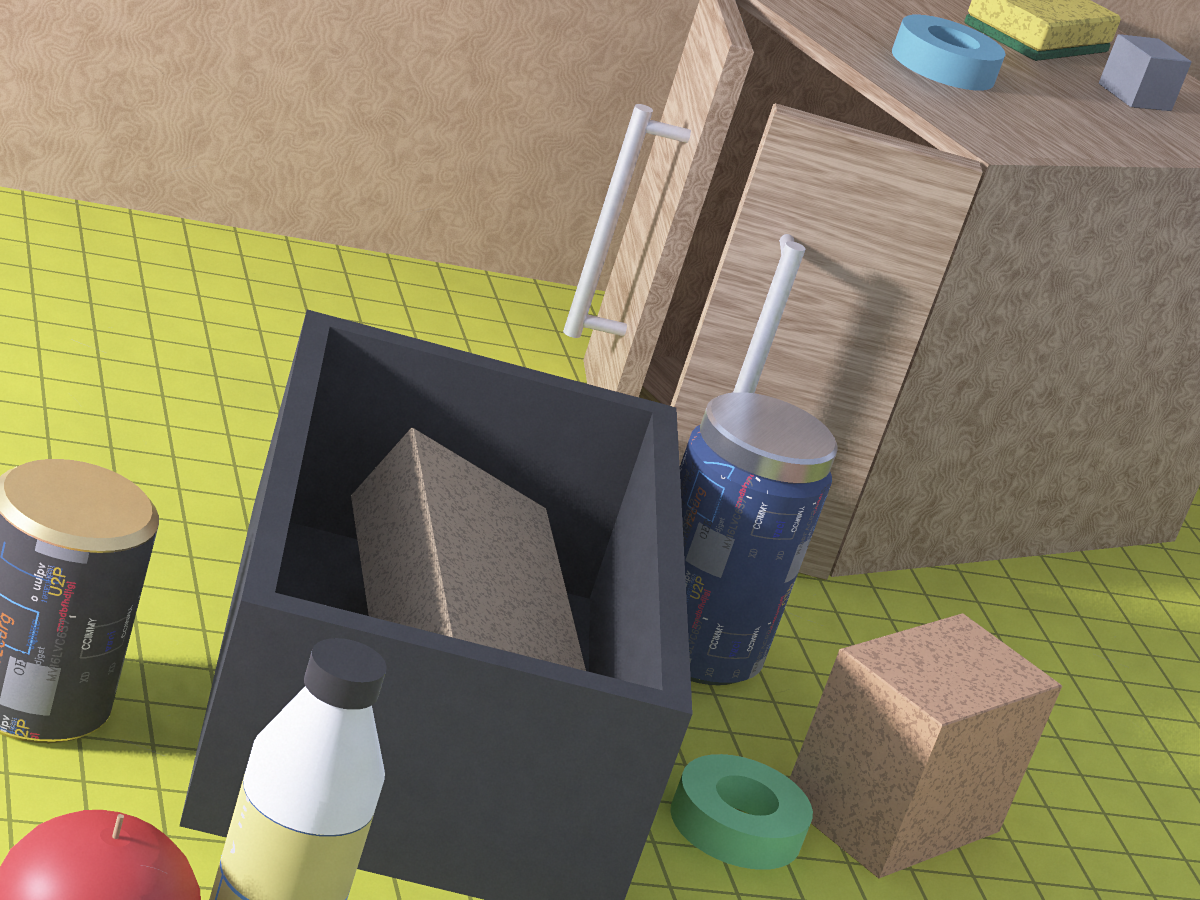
more distant: the surface at [314, 652] or the jar located at [747, 526]:
The jar located at [747, 526].
nearer of the bottle located at [309, 786] and the surface at [843, 807]:
The bottle located at [309, 786].
the can located at [67, 594] to the jar located at [747, 526] straight line:
0.37 metres.
depth to the can located at [67, 594]:
1.24 metres.
